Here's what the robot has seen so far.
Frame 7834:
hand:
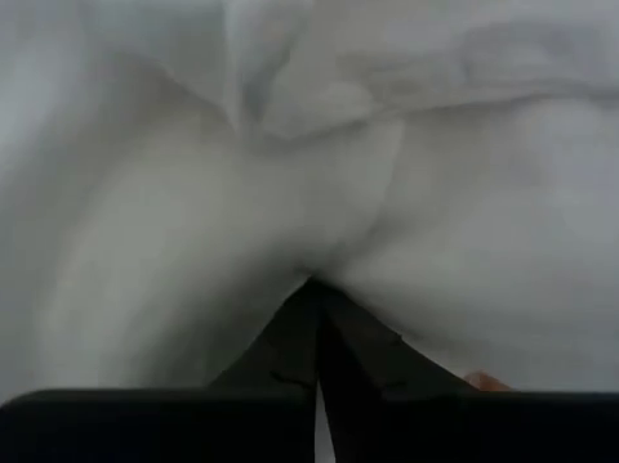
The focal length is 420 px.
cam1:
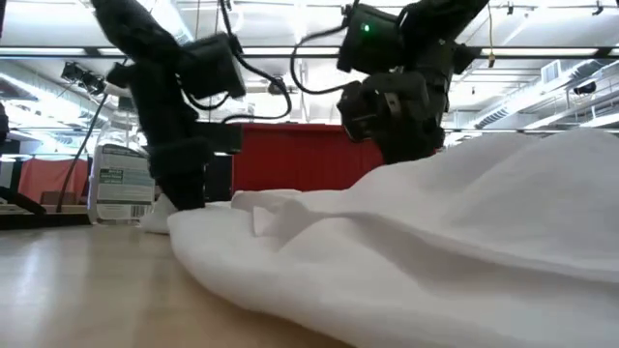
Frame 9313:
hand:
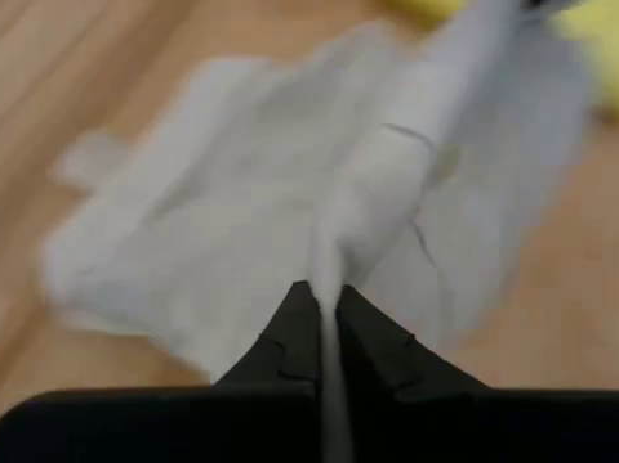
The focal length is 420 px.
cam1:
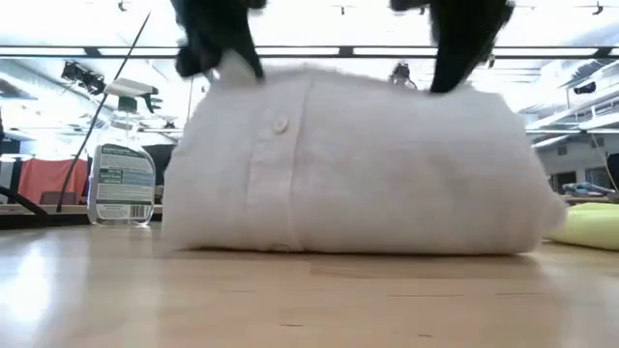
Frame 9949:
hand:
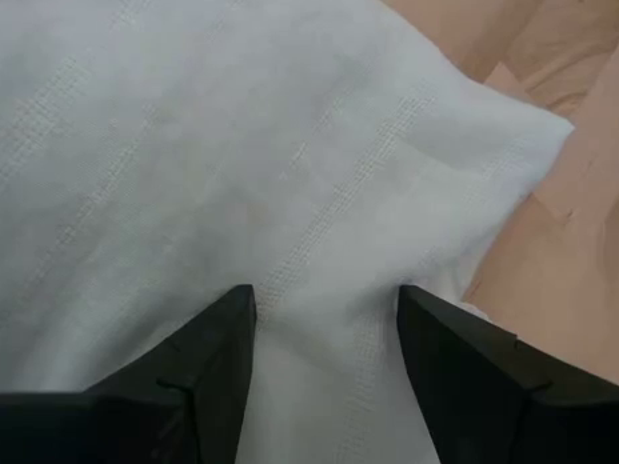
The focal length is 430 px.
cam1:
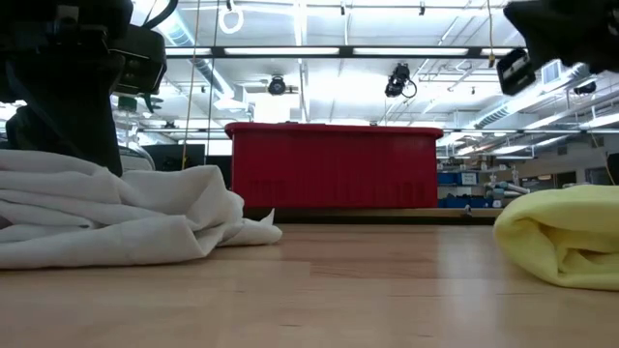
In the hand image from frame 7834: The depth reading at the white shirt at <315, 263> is 10.4 centimetres.
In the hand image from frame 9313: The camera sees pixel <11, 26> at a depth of 27.0 centimetres.
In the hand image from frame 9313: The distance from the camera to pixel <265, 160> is 27.6 centimetres.
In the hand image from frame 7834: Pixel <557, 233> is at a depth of 10.1 centimetres.
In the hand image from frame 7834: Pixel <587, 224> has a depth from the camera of 10.1 centimetres.
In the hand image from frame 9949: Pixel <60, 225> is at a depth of 9.3 centimetres.
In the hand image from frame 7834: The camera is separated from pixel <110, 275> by 9.6 centimetres.
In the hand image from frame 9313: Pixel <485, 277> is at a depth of 30.1 centimetres.
